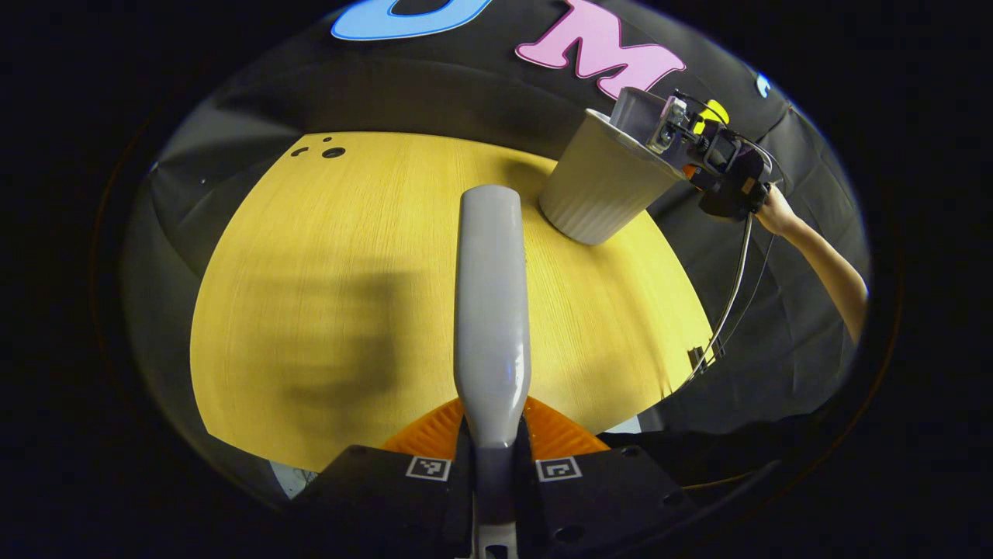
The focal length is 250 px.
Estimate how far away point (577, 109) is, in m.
0.460
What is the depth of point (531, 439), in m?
0.089
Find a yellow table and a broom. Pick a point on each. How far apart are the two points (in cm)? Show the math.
Yellow table: pixel (349, 272), depth ≈ 28.2 cm
Broom: pixel (490, 295), depth ≈ 11.1 cm
Offset across the image ≈ 18.8 cm
Depth offset = 28.2 - 11.1 = 17.1 cm
Total distance = sqrt(offset across the image^2 + depth offset^2) = sqrt(18.8^2 + 17.1^2) = 25.4 cm
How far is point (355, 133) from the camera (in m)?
0.444
